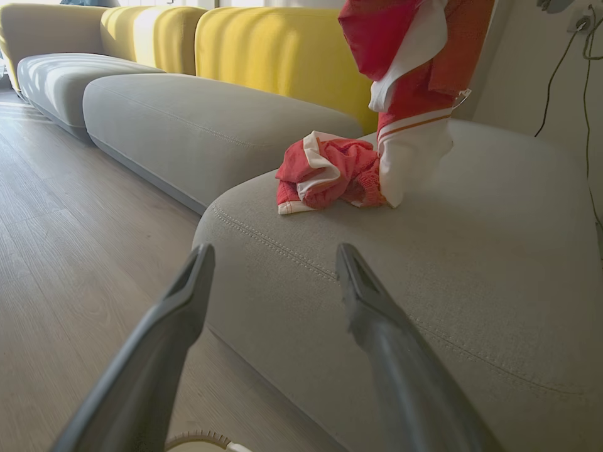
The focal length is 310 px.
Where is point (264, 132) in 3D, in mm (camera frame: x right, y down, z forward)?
(-99, -244, 790)

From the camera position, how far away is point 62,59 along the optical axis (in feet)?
5.198

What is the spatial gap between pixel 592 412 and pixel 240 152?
73.6cm

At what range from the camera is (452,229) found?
43.0cm

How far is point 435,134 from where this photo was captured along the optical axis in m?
0.393

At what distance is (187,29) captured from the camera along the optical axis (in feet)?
5.159

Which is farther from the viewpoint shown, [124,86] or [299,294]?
[124,86]

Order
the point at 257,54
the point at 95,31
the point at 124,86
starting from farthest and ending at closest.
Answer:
the point at 95,31
the point at 257,54
the point at 124,86

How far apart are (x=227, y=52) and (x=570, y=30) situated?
1.355 metres

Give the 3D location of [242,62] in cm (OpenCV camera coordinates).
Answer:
(-27.3, -75.0, 136.3)

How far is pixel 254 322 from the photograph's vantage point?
0.451m

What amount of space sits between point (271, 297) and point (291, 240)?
0.081 m

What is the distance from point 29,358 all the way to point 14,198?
31.05 inches

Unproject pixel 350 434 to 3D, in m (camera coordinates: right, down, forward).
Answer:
(0.062, 0.266, 0.398)

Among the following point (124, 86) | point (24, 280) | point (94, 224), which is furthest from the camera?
point (124, 86)

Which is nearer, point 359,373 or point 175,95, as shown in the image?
point 359,373

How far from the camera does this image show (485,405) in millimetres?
295

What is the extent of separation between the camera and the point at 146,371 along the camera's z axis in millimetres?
64

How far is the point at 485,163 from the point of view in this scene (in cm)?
69.3

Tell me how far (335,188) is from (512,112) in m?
1.241

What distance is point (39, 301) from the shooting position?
683mm

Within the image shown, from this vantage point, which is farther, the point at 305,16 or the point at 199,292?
the point at 305,16

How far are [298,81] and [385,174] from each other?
0.953 metres
